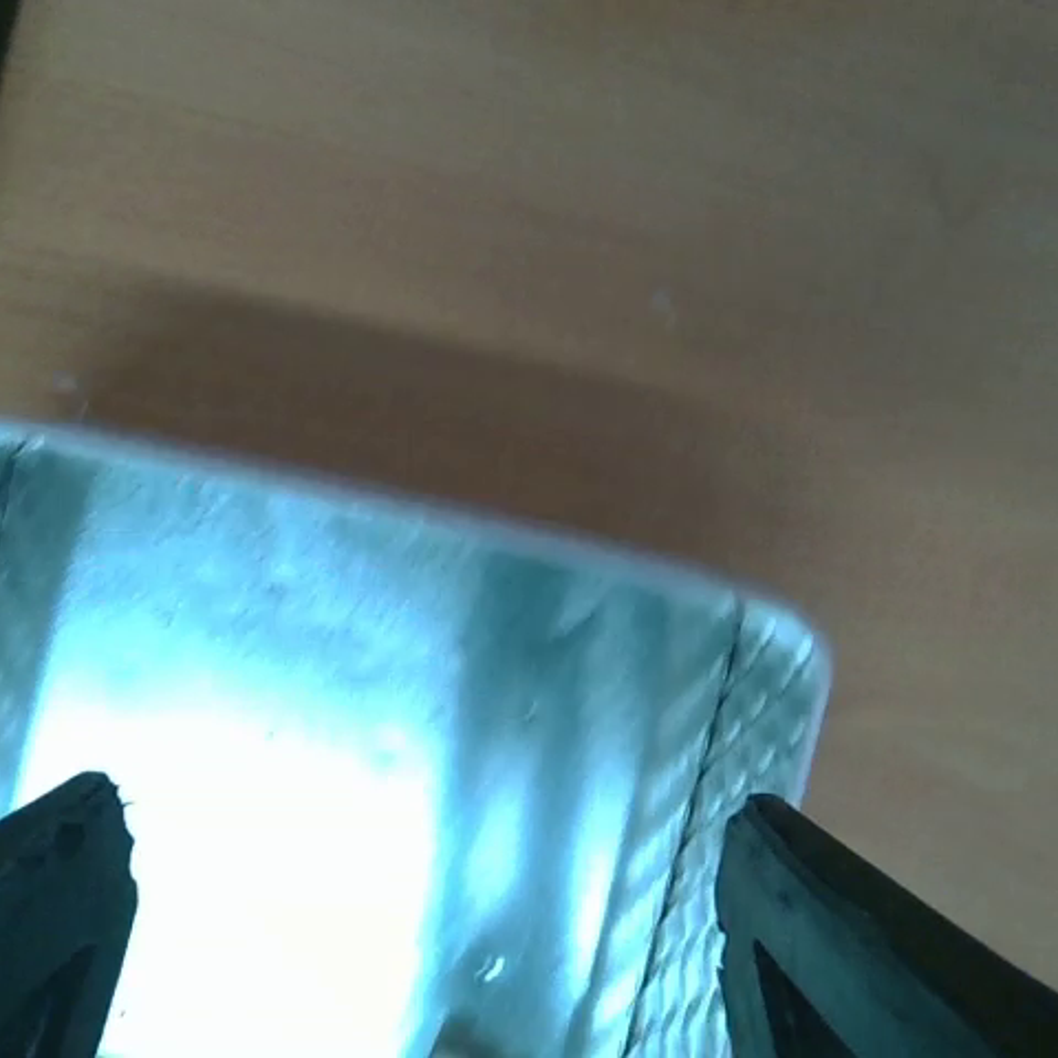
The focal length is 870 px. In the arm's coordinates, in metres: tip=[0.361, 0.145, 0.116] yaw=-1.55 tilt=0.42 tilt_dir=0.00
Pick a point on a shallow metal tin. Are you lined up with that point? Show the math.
Shallow metal tin: pixel (430, 754)
Where the gripper would land: (434, 636)
Gap right in the picture ≈ -0.002 m
Gap up in the picture ≈ -0.029 m
Picture right, in the arm's axes = (cos(yaw), sin(yaw)) = (cos(-1.55), sin(-1.55)) = (0.021, -1.000)
Picture up, in the arm's axes = (-sin(yaw), cos(yaw)) = (1.000, 0.021)
Move = gap right × picture right + gap up × picture up = -0.002 × (0.021, -1.000) + (-0.029) × (1.000, 0.021) = (-0.029, 0.001) m
New position = tip + move = (0.361, 0.145) + (-0.029, 0.001) = (0.332, 0.146) m
Distance to move = √((-0.029)² + 0.001²) = 0.029 m
Lined up (within 0.02 m)? 0.029 ≥ 0.02, so no
